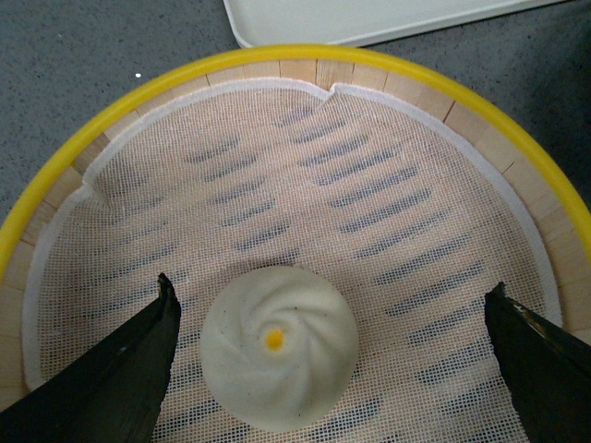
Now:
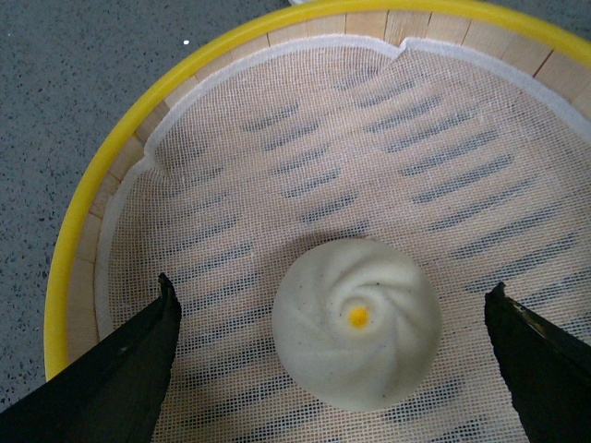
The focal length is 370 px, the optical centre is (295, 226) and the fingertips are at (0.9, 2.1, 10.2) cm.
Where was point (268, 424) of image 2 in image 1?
out of view
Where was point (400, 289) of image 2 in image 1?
[316, 313]
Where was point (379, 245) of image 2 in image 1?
[302, 271]
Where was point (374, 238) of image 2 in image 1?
[302, 265]
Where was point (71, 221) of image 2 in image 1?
[0, 248]
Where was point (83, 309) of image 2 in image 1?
[8, 337]
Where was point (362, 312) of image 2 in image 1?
[278, 334]
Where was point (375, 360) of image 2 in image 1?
[289, 380]
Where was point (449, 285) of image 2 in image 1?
[371, 309]
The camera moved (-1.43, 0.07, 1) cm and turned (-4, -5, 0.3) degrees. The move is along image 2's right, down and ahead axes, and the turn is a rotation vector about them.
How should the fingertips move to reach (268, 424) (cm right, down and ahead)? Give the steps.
Same point in image 1: out of view, so can't triangulate
Depth by eye ≈ 13.2 cm
Right of the camera = (x − centre x) × depth / focal length = (268 − 295) × 13.2 / 370 = -1.0 cm
Down from the camera = (y − centre y) × depth / focal length = (424 − 226) × 13.2 / 370 = 7.1 cm
Offset = (right, down, depth) − fingertips = (-1.0, 7.1, 13.2) − (0.9, 2.1, 10.2) = (-1.9, 5.0, 3.0) cm
Is that point where the fingertips would close? no
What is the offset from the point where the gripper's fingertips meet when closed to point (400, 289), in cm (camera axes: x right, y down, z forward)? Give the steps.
Same point in image 1: (316, 313)
Lens distortion: small
Without the rotation = (316, 313) rotated by (4, 5, -0.3) degrees = (349, 287)
Shift in x = 349 − 400 = -51 px
Pixels from centre = 349 − 295 = 54 px
Depth = (focal length × move right − pixels from centre × move ahead) / shift = (370 × (-1.43) − 54 × 1) / (-51) = (-529.1 − 54) / (-51) = -583.1 / (-51) = 11.4 cm
Right of the camera = (x − centre x) × depth / focal length = (400 − 295) × 11.4 / 370 = 3.2 cm
Down from the camera = (y − centre y) × depth / focal length = (289 − 226) × 11.4 / 370 = 1.9 cm
Offset = (right, down, depth) − fingertips = (3.2, 1.9, 11.4) − (0.9, 2.1, 10.2) = (2.3, -0.2, 1.2) cm
Is that point where the fingertips would close? maybe
